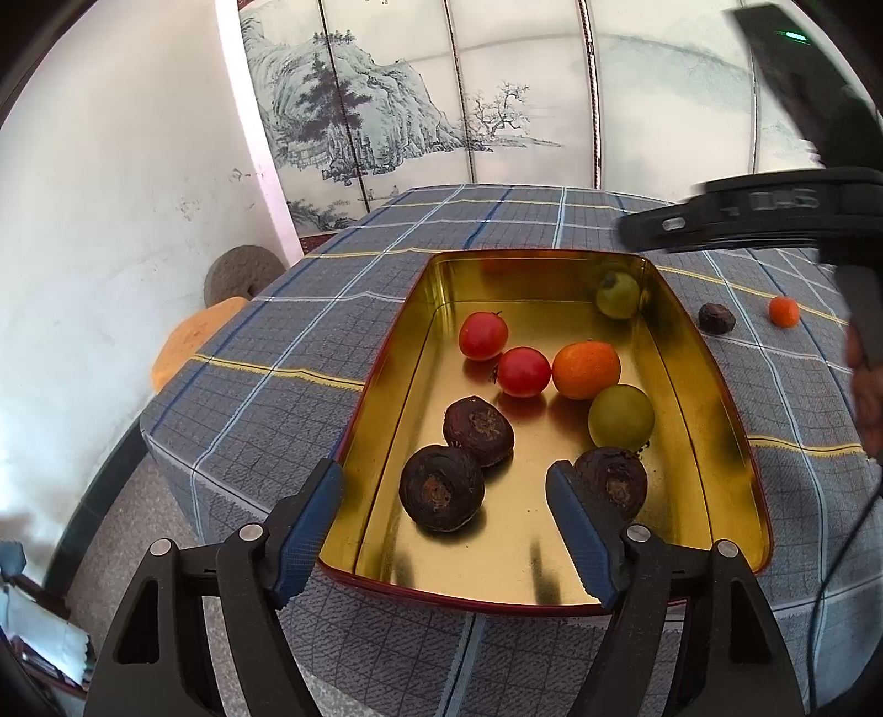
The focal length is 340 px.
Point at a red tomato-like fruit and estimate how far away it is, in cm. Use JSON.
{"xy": [483, 335], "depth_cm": 21.5}
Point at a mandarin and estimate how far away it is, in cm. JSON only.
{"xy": [586, 367], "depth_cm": 17.0}
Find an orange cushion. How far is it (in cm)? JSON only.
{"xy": [188, 337], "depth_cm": 69.6}
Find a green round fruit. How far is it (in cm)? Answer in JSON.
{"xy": [621, 414], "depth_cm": 14.7}
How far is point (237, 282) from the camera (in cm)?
131.0
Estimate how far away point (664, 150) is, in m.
0.631
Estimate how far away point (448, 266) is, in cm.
26.1
